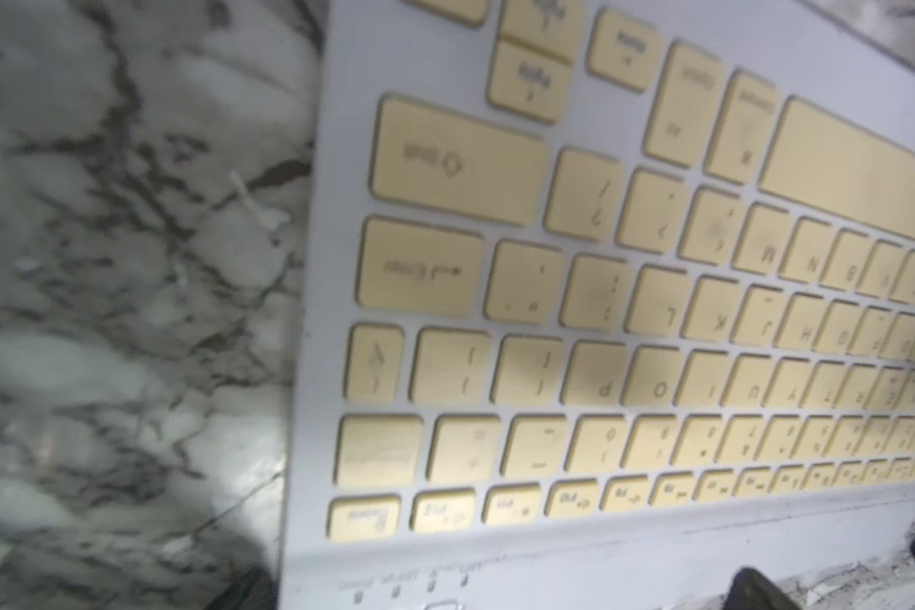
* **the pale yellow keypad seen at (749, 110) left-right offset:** Right 5.3 cm
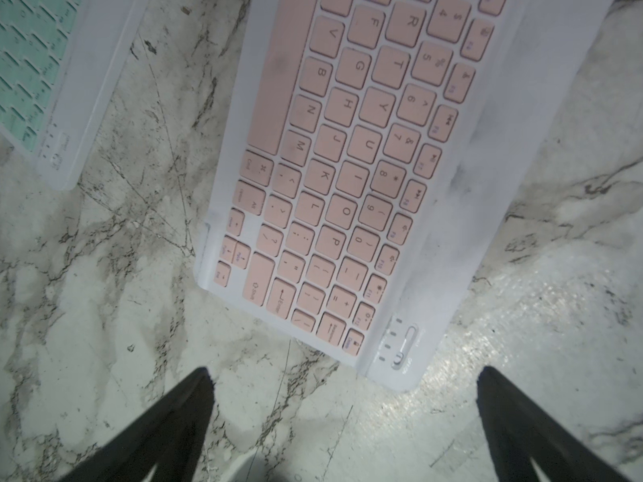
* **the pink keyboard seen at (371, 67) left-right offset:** Right 1.1 cm
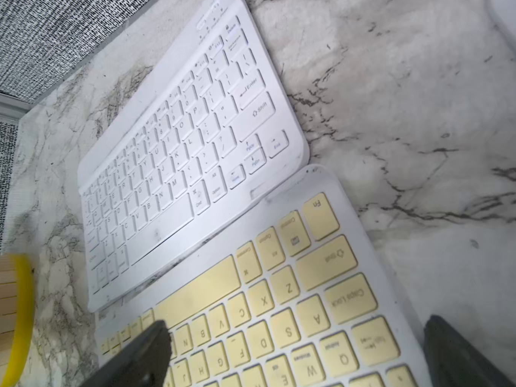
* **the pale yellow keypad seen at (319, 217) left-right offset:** Right 1.2 cm
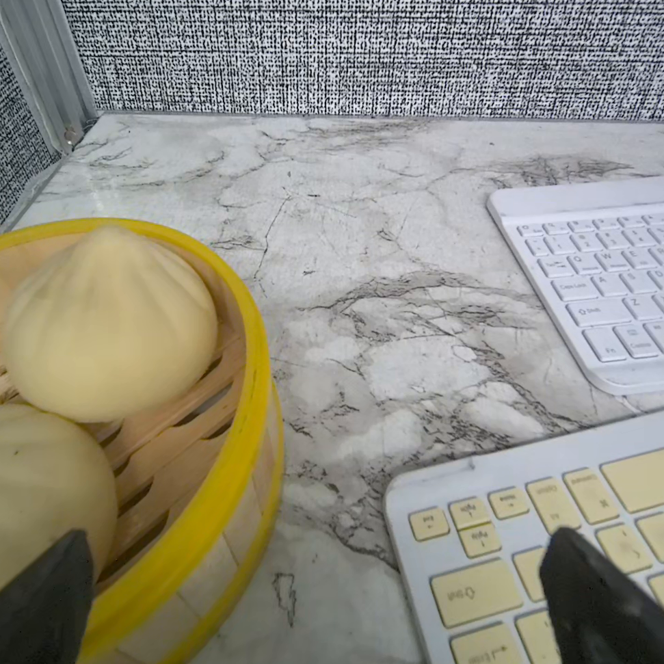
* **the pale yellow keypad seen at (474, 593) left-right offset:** Right 5.7 cm
